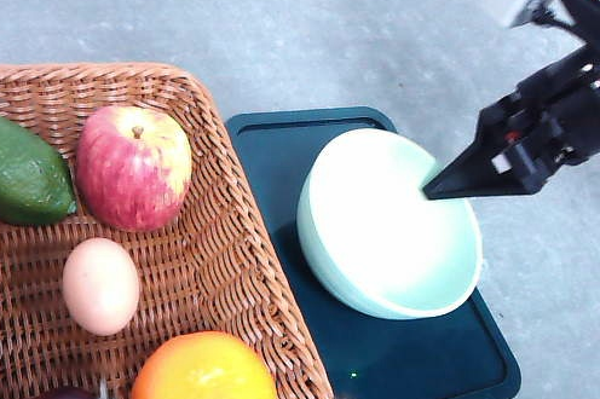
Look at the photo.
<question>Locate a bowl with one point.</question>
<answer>[388, 221]</answer>
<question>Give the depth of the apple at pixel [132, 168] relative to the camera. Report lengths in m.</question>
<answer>0.313 m.</answer>
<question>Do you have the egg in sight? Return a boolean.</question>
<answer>True</answer>
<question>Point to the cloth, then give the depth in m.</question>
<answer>Cloth not visible.</answer>
